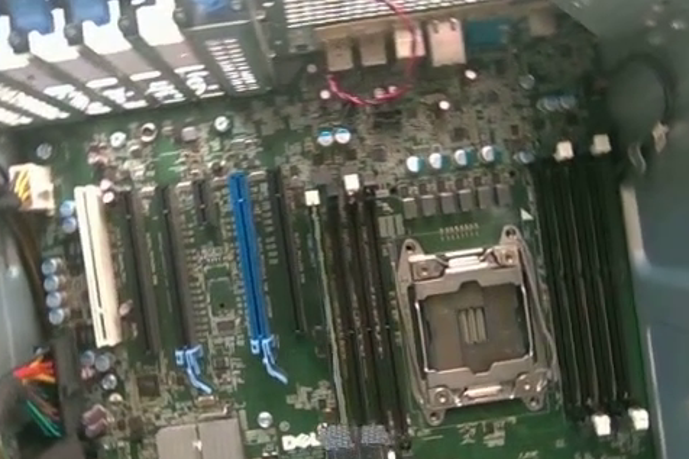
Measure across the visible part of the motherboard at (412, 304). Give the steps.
Actual span: about 30.9 cm
Opposite edges: (80, 356), (627, 272)
Span in pixels = sqrt((627 - 80)^2 + (356 - 272)^2) = 553 px
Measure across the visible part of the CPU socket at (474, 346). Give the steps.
Actual span: about 8.5 cm
Opposite edges: (461, 250), (483, 402)
Span in pixels = sqrt((483 - 461)^2 + (402 - 250)^2) = 154 px
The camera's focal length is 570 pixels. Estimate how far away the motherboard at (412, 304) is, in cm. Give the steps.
Distance = focal length * actual span / span in pixels = 570 * 30.9 / 553 = 31.8 cm
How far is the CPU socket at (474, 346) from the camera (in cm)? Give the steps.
Distance = focal length * actual span / span in pixels = 570 * 8.5 / 154 = 31.5 cm
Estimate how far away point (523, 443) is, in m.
0.320
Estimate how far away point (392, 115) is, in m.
0.310
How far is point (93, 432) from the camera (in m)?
0.310
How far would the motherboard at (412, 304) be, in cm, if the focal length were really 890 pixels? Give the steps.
Distance = focal length * actual span / span in pixels = 890 * 30.9 / 553 = 49.7 cm
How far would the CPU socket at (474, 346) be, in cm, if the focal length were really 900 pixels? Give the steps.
Distance = focal length * actual span / span in pixels = 900 * 8.5 / 154 = 49.7 cm
